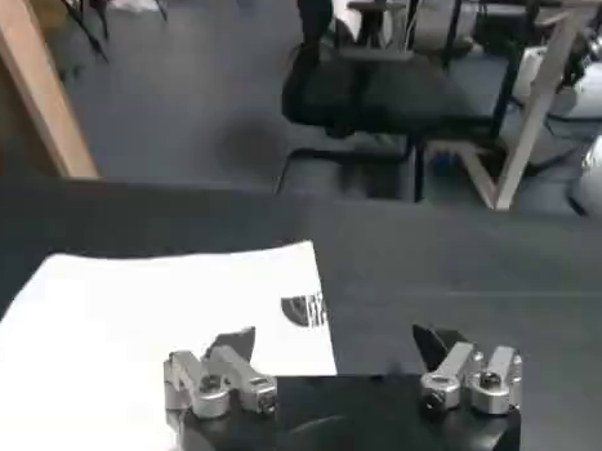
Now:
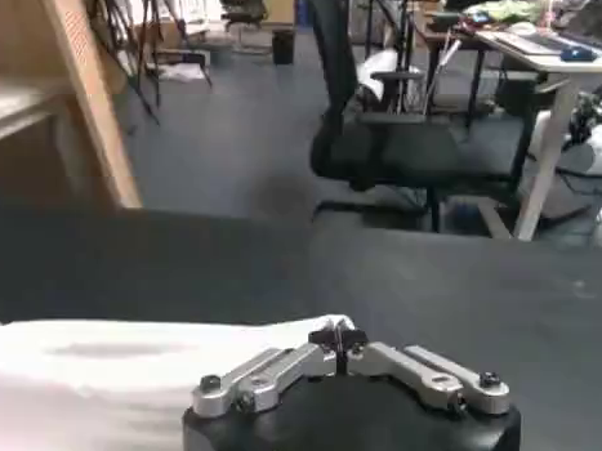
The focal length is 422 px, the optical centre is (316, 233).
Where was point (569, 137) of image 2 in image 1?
[562, 78]
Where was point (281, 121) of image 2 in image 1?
[246, 59]
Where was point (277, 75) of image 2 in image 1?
[240, 6]
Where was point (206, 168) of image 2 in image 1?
[166, 112]
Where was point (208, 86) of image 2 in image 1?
[162, 19]
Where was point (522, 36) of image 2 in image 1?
out of view
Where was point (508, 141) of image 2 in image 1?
[490, 81]
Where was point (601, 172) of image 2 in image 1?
[582, 115]
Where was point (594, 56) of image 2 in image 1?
out of view
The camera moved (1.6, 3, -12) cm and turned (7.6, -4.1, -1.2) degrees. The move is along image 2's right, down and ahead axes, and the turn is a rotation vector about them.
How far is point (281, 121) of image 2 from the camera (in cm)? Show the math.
In image 1: (246, 59)
Lens distortion: small
With the camera's turn undone = (246, 59) rotated by (-7.6, 4.1, 1.2) degrees = (282, 122)
Disparity in x = 282 - 281 = 1 px, too small to triangulate
Depth ≈ 333.3 cm
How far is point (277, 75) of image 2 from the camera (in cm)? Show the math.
In image 1: (240, 6)
Lens distortion: small
With the camera's turn undone = (240, 6) rotated by (-7.6, 4.1, 1.2) degrees = (278, 74)
Disparity in x = 278 - 277 = 1 px, too small to triangulate
Depth ≈ 453.1 cm
